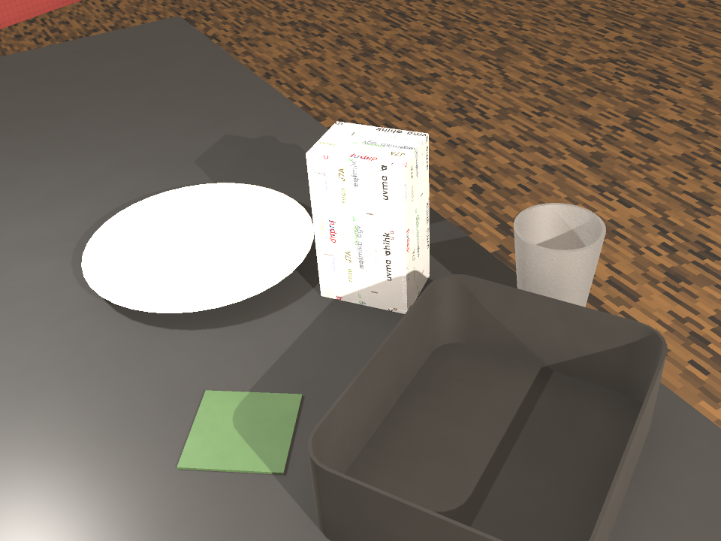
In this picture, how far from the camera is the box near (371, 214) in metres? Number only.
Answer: 0.729
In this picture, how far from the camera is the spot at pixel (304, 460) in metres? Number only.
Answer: 0.642
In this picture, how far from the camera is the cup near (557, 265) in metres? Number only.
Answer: 0.669
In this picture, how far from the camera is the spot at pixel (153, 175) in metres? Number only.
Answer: 1.040
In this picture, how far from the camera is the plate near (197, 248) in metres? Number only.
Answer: 0.889
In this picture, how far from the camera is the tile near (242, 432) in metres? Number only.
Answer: 0.667
